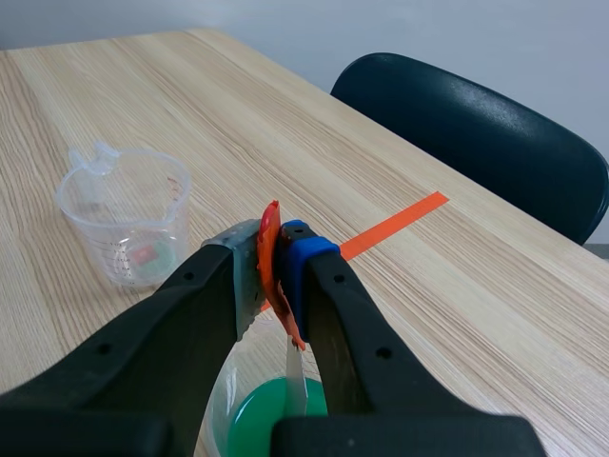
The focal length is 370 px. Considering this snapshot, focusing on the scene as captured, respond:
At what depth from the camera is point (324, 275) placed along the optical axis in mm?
91

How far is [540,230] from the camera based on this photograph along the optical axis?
0.431 metres

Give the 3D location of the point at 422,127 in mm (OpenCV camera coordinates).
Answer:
(169, -150, 562)

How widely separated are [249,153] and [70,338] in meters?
0.286

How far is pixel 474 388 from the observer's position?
284mm

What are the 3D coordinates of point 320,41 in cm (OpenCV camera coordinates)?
(2.2, -41.6, 83.2)

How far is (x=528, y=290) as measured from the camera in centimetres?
36.3

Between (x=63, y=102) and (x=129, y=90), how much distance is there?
91 mm

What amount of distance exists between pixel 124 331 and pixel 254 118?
0.509 m

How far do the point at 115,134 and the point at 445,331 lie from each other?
451 mm

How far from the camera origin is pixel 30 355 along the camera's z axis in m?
0.264

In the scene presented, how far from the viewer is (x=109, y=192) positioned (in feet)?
1.050

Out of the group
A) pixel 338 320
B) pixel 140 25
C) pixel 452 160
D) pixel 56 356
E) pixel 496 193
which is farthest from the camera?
pixel 140 25

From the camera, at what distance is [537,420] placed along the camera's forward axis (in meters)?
0.272

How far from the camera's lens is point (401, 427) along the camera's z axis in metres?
0.044

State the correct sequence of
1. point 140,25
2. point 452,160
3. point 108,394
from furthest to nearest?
point 140,25 → point 452,160 → point 108,394

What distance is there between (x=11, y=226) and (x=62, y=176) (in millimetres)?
80

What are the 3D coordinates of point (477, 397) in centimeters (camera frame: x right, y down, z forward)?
(12.6, 12.9, 27.9)

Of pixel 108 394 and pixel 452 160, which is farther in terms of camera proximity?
pixel 452 160

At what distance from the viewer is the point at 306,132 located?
52.9cm

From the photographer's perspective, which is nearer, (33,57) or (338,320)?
(338,320)

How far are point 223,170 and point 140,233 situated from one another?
197 mm
